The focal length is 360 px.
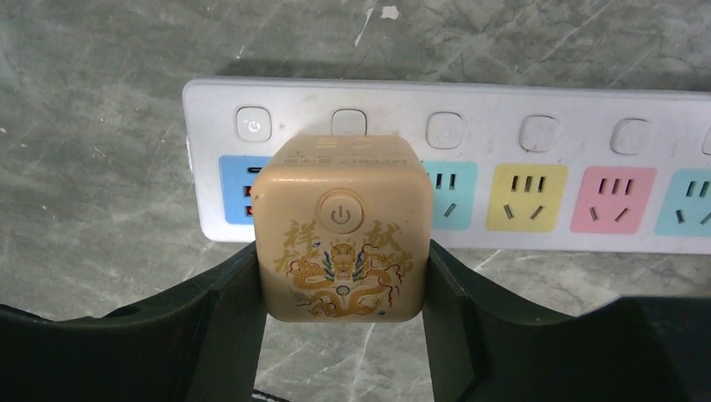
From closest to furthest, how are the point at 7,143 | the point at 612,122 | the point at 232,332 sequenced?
the point at 232,332 → the point at 612,122 → the point at 7,143

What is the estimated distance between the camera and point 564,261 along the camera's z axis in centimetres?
22.0

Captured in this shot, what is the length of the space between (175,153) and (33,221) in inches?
3.90

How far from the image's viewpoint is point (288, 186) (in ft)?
0.35

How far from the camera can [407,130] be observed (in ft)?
0.52

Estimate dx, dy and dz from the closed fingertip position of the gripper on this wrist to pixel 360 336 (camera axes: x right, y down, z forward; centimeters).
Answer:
(0.4, 7.2, 9.1)

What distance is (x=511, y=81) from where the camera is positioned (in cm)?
18.1

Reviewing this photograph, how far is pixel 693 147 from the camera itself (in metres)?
0.16

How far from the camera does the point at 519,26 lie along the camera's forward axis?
0.17 m

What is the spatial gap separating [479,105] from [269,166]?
0.10 metres

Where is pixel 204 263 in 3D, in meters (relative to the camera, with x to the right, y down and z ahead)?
(-0.095, 0.039, 0.219)

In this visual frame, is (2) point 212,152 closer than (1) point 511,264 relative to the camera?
Yes

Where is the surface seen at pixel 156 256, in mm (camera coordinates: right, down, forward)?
(-124, 35, 217)

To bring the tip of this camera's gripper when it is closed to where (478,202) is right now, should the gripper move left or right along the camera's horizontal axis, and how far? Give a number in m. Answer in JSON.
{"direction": "right", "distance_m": 0.061}

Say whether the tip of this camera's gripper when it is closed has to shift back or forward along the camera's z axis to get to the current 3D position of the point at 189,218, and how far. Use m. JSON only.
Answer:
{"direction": "forward", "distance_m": 0.059}

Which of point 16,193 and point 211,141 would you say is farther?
point 16,193

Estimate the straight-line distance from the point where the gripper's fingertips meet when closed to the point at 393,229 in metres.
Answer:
0.04

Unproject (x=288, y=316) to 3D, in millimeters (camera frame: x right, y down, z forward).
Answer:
(-25, 39, 122)

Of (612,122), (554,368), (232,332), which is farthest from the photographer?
(612,122)

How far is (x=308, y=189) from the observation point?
10.8 cm

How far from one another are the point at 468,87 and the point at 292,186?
92 mm

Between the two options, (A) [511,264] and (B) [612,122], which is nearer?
(B) [612,122]

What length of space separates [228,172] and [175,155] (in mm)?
50

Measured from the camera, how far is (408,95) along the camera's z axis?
154 mm

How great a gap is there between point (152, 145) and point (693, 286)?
0.33 metres

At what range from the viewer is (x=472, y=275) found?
0.327 feet

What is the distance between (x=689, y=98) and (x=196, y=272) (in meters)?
0.27
